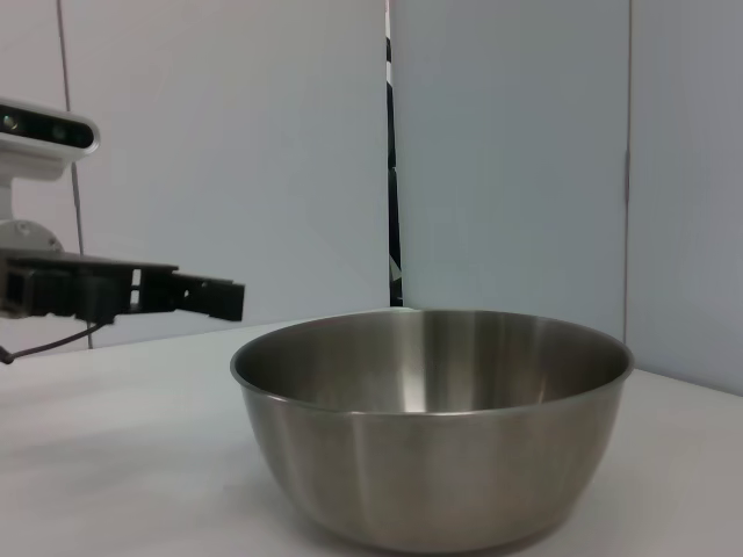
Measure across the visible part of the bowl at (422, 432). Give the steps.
Real size ≈ 17.7 cm
Opposite edges: (254, 431), (610, 431)
Apparent size = 610 − 254 = 356 px
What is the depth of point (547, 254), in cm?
75.8
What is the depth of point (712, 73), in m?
0.564
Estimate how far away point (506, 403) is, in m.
0.481
